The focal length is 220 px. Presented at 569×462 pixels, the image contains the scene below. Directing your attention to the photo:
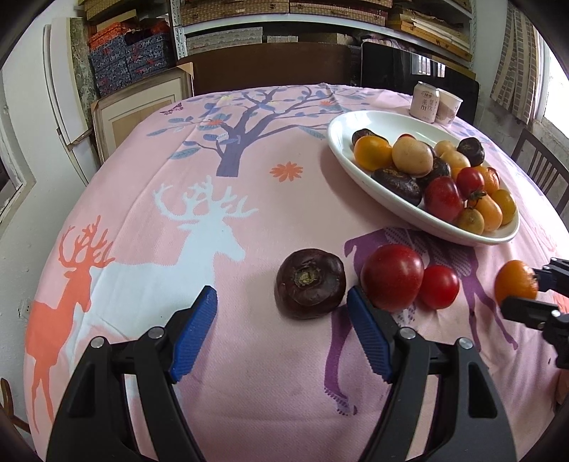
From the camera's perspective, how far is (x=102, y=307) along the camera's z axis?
0.114 m

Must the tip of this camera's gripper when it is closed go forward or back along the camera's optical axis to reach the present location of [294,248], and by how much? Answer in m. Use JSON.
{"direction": "forward", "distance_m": 0.025}

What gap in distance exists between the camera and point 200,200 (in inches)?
7.47

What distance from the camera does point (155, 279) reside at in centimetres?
13.5

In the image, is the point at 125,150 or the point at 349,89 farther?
the point at 349,89

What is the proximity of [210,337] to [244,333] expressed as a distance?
0.067 ft

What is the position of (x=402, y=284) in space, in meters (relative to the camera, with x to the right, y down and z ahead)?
(0.066, 0.027, 0.105)

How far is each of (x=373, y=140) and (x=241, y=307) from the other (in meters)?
0.184

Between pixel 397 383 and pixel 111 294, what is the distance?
178 millimetres

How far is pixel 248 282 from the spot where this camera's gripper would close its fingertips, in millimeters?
23

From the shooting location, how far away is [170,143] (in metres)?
0.278

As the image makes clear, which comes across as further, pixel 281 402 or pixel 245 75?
pixel 245 75

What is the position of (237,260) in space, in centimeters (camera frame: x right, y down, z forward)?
(-3.1, 1.8, 14.9)

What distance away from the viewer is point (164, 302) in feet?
0.408

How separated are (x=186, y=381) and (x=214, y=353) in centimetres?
2.5

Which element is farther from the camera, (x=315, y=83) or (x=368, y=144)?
(x=315, y=83)

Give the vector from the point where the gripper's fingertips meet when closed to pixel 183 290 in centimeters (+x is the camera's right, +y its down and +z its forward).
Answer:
(-6.5, 0.2, 0.1)

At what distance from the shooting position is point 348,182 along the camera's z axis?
20.3 centimetres

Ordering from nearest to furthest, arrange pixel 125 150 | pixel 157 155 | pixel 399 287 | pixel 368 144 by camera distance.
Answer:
pixel 399 287
pixel 368 144
pixel 157 155
pixel 125 150

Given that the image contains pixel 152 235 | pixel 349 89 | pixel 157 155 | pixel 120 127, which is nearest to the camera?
pixel 152 235

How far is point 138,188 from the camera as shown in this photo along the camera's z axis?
8.06 inches

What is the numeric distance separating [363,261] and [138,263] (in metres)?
0.169

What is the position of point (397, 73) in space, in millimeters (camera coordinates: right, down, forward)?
(1347, -1869, 1765)

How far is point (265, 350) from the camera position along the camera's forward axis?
110mm

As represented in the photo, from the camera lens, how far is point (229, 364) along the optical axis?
103mm

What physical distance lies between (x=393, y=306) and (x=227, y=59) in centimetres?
119.3

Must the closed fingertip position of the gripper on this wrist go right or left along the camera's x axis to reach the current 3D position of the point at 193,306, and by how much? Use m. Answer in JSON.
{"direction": "left", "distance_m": 0.042}
